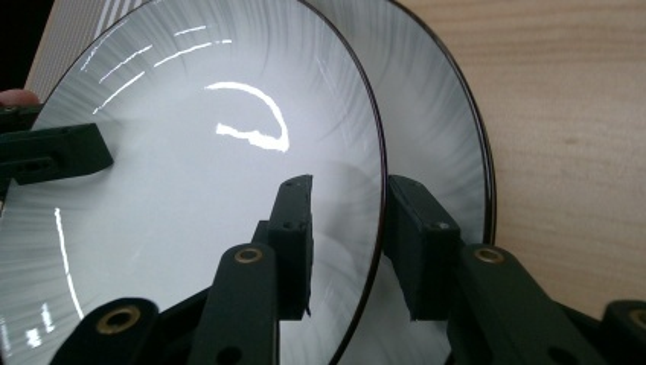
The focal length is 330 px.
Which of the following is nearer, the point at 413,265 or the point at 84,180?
the point at 413,265

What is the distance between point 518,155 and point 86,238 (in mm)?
206

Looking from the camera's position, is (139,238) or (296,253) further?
(139,238)

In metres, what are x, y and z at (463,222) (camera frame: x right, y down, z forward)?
(0.039, 0.011, 0.091)

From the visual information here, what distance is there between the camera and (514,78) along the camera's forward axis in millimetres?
118

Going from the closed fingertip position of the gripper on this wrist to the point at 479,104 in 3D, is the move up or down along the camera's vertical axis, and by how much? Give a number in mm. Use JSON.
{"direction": "up", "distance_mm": 34}

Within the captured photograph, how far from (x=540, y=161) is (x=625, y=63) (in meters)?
0.04

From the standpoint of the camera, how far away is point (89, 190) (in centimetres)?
17.5

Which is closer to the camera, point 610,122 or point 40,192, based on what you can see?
point 610,122

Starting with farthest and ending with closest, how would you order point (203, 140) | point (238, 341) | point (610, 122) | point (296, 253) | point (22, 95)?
point (22, 95) > point (203, 140) > point (610, 122) > point (296, 253) > point (238, 341)

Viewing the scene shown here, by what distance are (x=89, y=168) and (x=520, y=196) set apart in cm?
18.6

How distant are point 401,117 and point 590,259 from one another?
0.232ft

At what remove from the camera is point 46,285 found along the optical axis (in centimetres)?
17.1

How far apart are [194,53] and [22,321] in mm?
157

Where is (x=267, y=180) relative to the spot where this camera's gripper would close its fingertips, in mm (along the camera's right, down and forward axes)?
(-32, -7, 25)

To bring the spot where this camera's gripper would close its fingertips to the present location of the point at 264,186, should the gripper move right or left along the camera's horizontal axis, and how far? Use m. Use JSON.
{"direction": "left", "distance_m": 0.033}

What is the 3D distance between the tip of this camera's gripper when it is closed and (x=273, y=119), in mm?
53

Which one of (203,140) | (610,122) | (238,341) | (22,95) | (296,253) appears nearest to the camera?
(238,341)

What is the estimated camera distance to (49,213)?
6.94 inches

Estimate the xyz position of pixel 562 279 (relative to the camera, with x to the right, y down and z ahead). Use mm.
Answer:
(73, 29, 99)

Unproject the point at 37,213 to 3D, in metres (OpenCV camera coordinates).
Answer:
(-0.152, 0.017, 0.175)

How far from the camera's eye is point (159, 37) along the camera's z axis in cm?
16.1

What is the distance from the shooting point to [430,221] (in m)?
0.07

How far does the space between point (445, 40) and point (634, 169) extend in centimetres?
7.6

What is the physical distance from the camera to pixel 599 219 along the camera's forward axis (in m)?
0.10

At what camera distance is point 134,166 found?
17.0 cm

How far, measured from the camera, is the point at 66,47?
377mm
